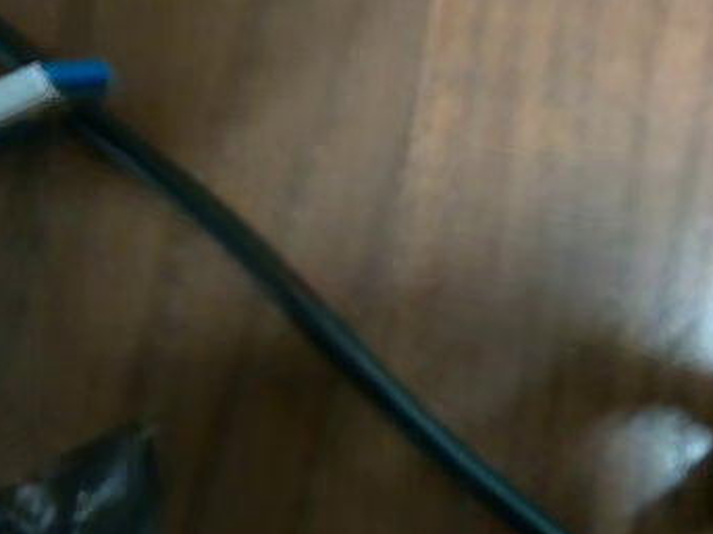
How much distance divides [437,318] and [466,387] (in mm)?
11

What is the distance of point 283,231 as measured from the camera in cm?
10.2

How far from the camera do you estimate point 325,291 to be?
10.1 centimetres

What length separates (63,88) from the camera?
92 mm

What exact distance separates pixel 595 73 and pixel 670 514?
0.217 ft

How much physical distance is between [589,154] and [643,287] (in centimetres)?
2.1

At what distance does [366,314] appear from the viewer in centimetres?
10.0

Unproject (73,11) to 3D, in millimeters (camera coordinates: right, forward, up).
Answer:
(-41, 105, 38)

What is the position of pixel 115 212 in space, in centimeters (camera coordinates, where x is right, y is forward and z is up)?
(-3.5, 10.5, 0.8)

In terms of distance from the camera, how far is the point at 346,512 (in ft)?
0.33

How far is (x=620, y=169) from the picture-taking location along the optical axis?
0.10m

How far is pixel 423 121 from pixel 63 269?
5.7 cm

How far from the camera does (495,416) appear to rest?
9.8 cm

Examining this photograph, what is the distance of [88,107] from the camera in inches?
4.03

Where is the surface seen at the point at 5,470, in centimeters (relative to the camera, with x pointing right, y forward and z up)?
(-5.1, 10.8, -3.0)

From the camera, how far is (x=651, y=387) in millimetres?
95

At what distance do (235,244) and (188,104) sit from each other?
22 mm

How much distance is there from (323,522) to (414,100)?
63mm
